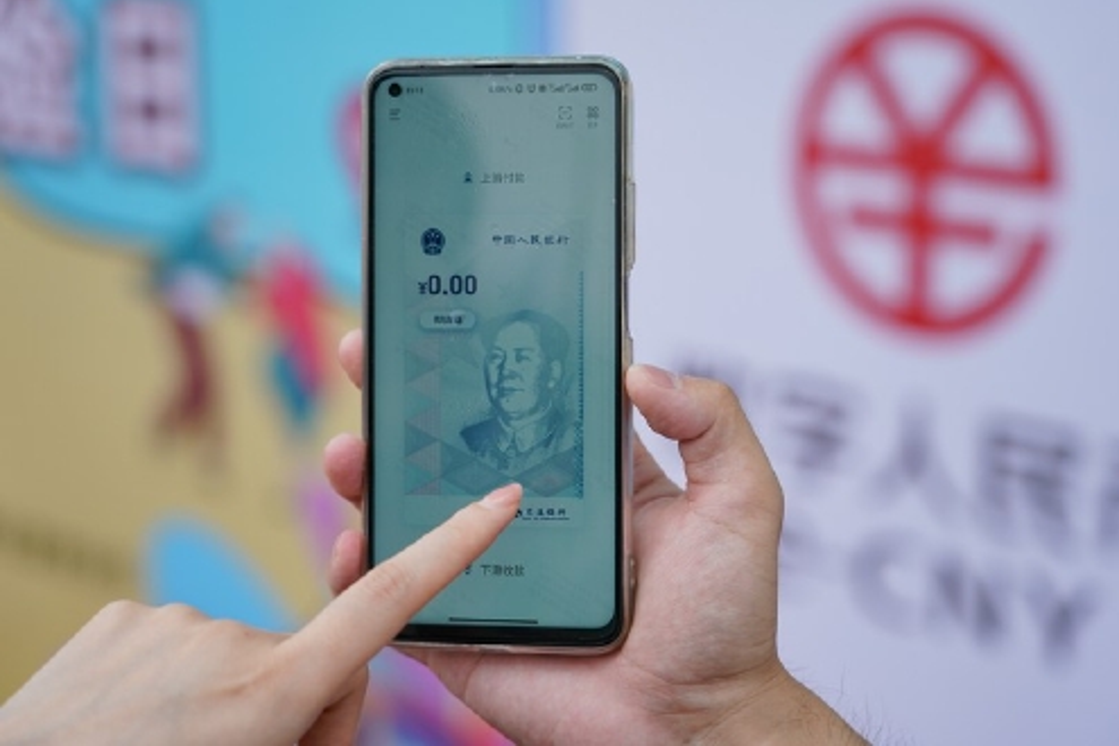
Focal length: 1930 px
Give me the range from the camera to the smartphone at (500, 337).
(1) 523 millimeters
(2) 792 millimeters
1

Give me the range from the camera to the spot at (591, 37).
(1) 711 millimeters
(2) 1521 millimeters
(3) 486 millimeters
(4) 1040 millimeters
1

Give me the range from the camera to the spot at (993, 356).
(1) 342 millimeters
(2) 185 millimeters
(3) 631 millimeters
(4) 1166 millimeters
3

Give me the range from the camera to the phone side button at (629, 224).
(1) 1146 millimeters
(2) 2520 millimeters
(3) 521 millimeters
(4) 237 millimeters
3

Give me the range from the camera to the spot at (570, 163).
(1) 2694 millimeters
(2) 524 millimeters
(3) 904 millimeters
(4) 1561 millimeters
2

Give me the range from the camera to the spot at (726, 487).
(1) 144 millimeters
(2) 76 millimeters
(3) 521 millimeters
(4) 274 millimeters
3

